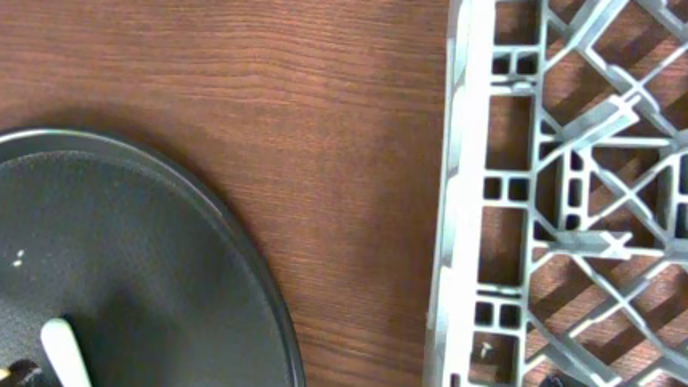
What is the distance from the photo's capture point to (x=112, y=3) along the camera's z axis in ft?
1.16

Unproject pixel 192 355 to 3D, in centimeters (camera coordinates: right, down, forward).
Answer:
(-9.7, 10.5, 32.3)

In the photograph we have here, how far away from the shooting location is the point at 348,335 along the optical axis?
31.2cm

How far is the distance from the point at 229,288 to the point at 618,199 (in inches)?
8.69

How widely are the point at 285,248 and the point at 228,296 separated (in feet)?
0.16

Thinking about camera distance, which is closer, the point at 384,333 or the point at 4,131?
the point at 384,333

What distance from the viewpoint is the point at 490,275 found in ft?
0.97

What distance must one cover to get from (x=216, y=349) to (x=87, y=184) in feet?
0.47

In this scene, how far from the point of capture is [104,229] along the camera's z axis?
33.7cm

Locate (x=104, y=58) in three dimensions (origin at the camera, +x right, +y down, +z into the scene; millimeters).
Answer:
(-168, -95, 351)

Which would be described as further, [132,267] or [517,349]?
[132,267]

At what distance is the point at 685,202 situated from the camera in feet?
0.89

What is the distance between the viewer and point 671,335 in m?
0.28

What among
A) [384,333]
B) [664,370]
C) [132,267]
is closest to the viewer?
[664,370]

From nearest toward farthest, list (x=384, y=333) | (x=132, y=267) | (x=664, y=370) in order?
(x=664, y=370) → (x=384, y=333) → (x=132, y=267)

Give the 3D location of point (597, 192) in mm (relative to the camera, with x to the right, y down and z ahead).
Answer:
(132, 0, 287)

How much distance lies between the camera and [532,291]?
0.971ft

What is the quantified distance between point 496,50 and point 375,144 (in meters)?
0.08

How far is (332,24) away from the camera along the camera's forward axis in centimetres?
32.7

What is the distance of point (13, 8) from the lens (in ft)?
1.20

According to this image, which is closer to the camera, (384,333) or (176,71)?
(384,333)

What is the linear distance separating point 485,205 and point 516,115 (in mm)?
54

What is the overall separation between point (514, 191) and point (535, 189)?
11 mm
